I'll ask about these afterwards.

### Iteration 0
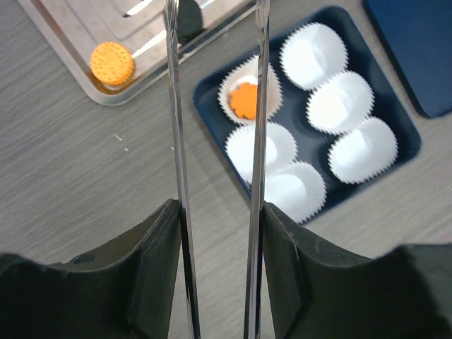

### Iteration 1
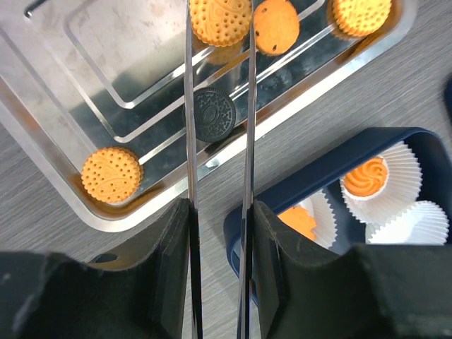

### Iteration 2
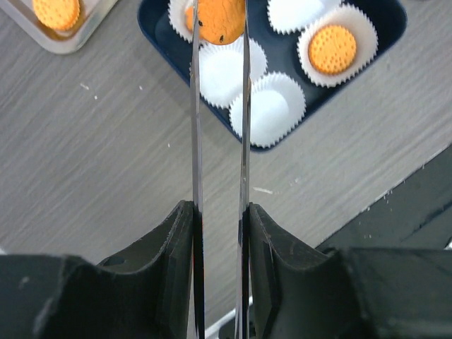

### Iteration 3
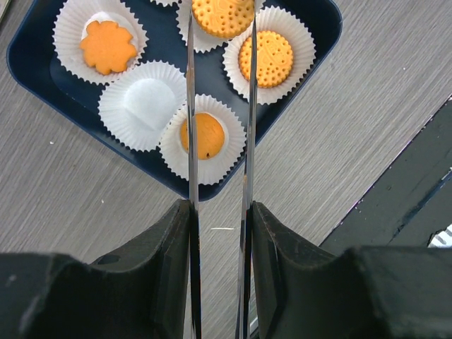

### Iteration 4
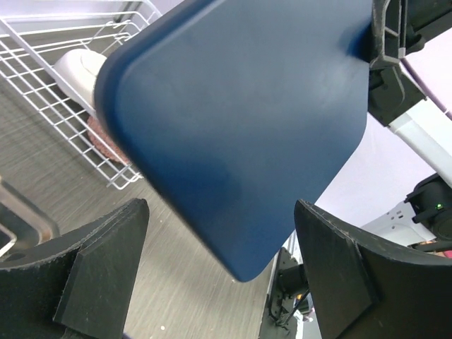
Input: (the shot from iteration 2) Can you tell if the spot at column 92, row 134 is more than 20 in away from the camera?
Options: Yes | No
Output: No
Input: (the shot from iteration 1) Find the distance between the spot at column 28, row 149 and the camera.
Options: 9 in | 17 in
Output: 9 in
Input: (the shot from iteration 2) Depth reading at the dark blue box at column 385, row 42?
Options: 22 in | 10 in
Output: 10 in
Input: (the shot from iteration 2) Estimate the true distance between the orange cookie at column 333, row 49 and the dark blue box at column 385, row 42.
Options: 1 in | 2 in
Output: 2 in
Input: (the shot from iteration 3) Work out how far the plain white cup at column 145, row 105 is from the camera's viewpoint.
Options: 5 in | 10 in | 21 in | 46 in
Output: 10 in
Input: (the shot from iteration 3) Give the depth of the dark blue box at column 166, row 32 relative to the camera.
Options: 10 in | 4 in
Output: 10 in
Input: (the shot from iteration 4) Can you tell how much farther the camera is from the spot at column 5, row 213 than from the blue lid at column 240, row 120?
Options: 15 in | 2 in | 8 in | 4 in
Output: 8 in
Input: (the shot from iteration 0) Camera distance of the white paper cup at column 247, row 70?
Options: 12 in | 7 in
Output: 12 in
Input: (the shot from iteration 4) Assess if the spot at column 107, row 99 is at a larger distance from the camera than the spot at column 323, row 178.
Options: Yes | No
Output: No
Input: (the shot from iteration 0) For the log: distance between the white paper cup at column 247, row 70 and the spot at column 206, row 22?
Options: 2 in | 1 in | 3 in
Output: 3 in
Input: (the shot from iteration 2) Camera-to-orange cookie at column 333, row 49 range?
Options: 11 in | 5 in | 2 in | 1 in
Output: 11 in
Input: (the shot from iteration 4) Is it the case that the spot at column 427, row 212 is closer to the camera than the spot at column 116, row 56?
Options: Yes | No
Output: No
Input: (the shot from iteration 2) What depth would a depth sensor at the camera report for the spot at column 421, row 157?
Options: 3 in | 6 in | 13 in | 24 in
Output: 13 in
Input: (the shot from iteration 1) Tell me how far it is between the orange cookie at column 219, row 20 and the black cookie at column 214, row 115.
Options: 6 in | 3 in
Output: 3 in
